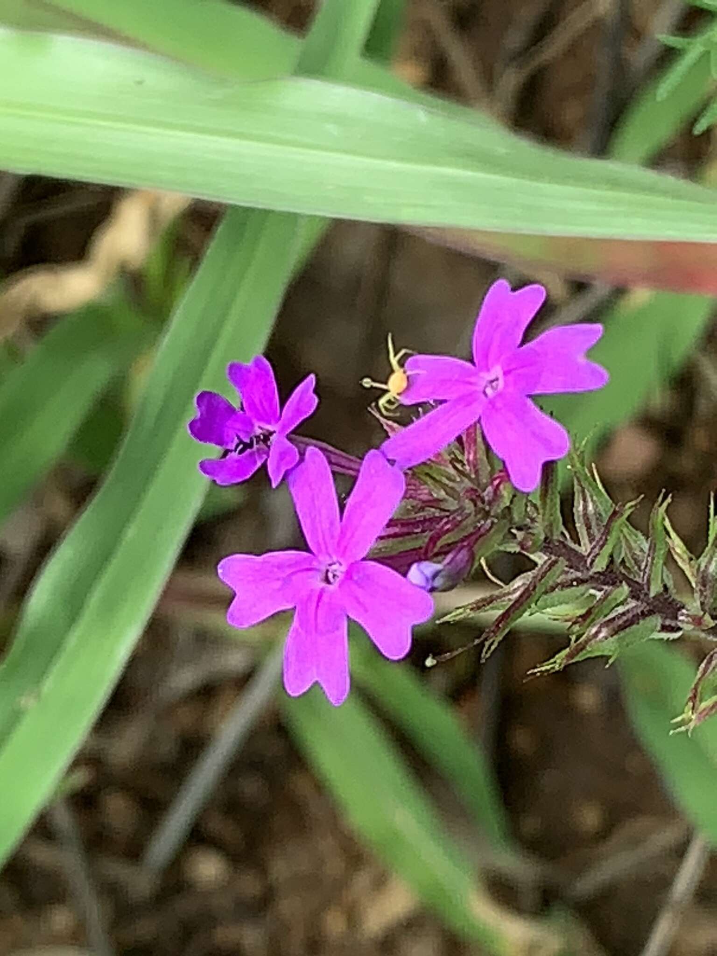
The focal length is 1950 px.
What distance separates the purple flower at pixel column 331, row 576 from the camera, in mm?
It's 116mm away.
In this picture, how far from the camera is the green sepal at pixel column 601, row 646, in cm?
12.4cm.
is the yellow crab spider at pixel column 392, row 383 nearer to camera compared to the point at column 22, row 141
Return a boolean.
true
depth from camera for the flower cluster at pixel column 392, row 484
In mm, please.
Its depth is about 114mm.
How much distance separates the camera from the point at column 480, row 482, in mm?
It's 124mm away.
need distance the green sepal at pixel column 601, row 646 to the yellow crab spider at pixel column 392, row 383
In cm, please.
2.2cm
